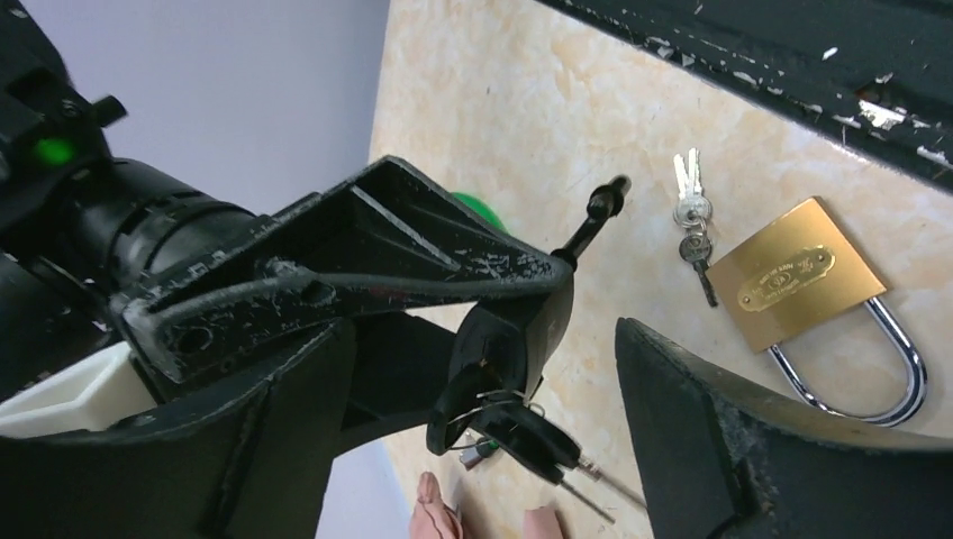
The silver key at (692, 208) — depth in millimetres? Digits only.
282
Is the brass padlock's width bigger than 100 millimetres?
no
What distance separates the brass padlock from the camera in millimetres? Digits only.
223
